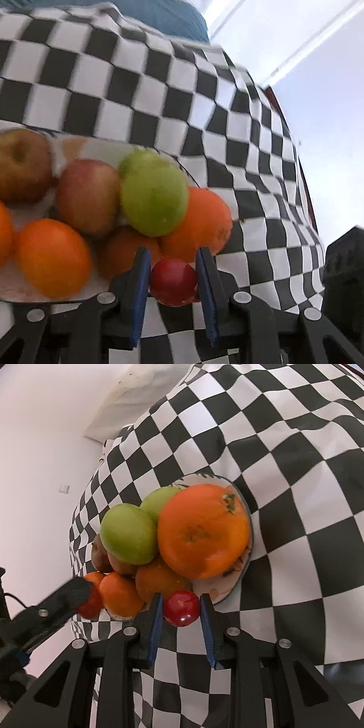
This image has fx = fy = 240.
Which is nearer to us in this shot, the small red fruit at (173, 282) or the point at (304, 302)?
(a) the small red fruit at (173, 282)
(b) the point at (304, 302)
(a) the small red fruit at (173, 282)

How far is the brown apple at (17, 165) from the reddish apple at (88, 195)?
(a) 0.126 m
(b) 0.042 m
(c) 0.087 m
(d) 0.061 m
(d) 0.061 m

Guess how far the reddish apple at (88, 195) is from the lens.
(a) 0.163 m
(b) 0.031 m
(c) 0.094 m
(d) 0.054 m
(a) 0.163 m

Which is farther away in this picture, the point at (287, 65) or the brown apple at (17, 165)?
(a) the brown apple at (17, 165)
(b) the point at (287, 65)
(b) the point at (287, 65)

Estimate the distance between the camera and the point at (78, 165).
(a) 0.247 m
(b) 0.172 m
(b) 0.172 m

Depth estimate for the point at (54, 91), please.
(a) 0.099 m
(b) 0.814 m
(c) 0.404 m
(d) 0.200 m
(d) 0.200 m

